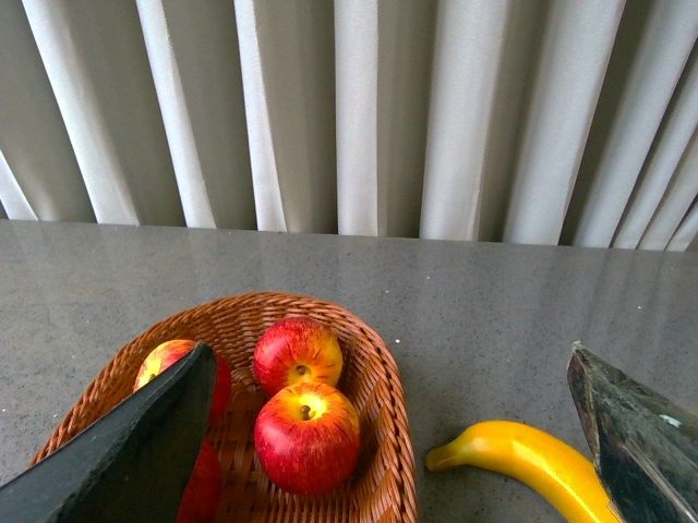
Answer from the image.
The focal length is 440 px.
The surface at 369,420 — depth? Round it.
13 inches, roughly.

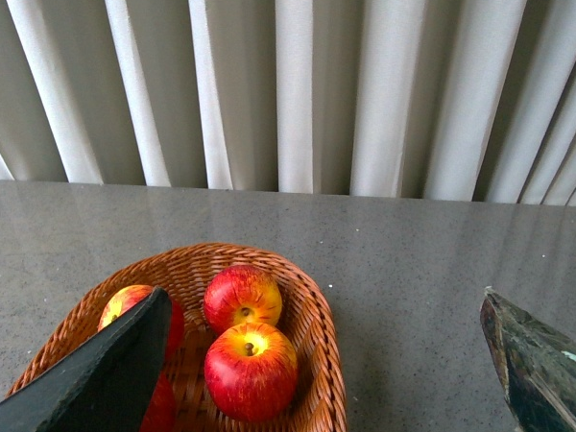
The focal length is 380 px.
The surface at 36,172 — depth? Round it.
30 inches, roughly.

